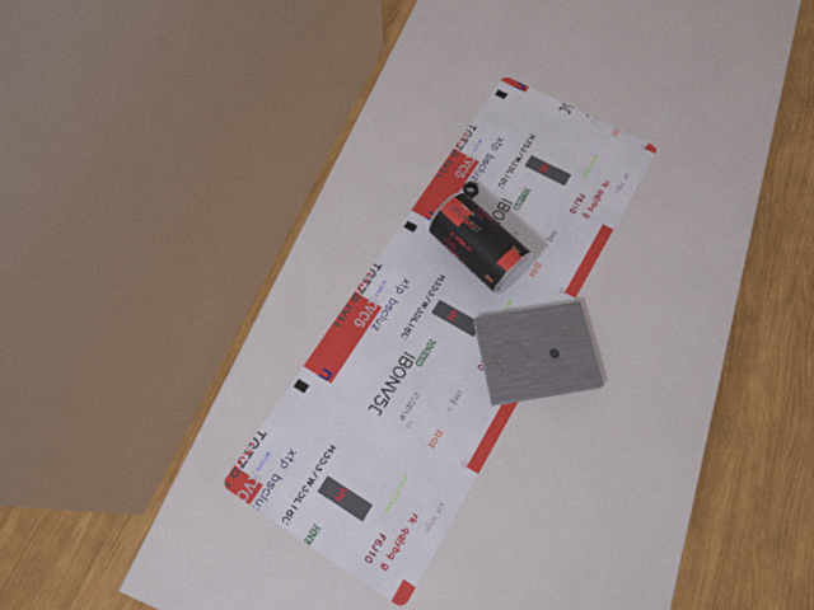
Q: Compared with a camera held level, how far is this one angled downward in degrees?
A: 69°.
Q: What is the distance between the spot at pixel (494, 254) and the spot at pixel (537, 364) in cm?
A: 14 cm.
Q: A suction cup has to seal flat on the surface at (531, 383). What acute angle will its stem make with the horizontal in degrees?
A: 90°.
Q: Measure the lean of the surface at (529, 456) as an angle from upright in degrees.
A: 90°.
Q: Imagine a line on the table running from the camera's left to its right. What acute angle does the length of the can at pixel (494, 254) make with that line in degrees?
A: 47°.
